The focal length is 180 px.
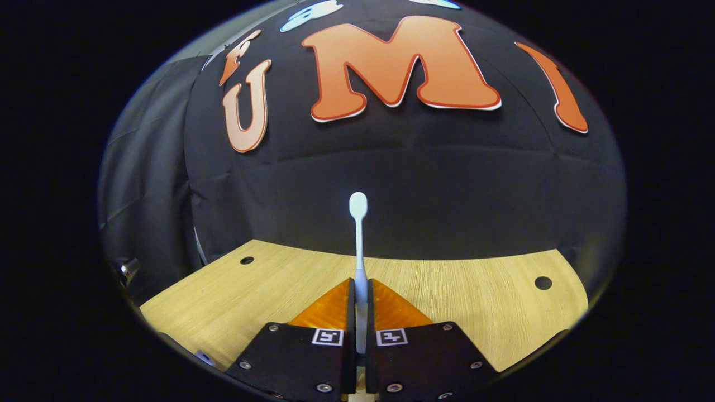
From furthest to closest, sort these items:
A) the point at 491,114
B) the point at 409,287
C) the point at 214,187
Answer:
the point at 214,187 → the point at 409,287 → the point at 491,114

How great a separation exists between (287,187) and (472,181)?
44.7 centimetres

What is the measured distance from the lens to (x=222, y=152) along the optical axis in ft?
1.667

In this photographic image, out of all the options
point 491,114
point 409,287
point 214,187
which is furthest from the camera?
point 214,187

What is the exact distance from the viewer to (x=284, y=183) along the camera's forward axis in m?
0.464

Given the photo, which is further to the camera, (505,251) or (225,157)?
(225,157)

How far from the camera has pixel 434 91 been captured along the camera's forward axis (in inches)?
9.14

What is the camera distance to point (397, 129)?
0.978ft

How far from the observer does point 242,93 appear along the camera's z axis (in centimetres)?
37.7

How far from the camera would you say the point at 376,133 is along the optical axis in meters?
0.317

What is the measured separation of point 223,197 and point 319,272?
451 mm

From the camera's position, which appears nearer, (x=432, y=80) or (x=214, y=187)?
(x=432, y=80)

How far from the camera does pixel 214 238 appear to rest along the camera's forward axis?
534 mm

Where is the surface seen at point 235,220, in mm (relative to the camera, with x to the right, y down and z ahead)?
(-452, 64, 542)

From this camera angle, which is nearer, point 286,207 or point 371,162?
point 371,162

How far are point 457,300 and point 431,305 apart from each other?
5.0 centimetres

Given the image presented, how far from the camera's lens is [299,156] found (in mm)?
406

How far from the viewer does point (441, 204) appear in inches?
13.02

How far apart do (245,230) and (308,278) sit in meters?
0.363

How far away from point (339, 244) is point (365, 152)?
0.287 m

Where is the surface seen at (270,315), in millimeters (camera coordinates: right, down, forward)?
(-172, 243, 252)

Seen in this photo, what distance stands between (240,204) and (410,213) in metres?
0.552

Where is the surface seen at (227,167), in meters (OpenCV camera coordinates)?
(-0.491, -0.160, 0.521)
